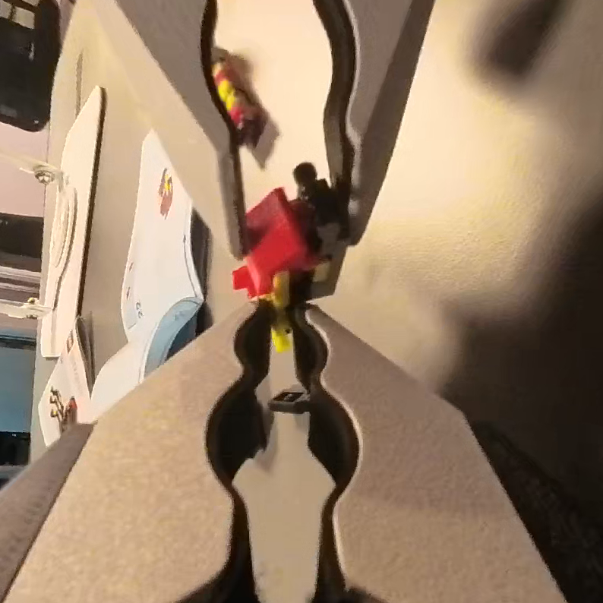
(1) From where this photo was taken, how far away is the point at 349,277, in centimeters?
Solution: 17.8 cm
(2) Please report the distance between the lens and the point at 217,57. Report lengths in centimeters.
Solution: 28.9 cm
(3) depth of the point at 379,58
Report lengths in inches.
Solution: 4.7 in
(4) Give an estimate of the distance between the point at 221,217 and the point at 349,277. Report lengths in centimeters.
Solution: 6.0 cm
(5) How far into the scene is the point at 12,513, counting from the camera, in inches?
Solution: 3.0 in
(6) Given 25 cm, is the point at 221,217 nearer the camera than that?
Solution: yes
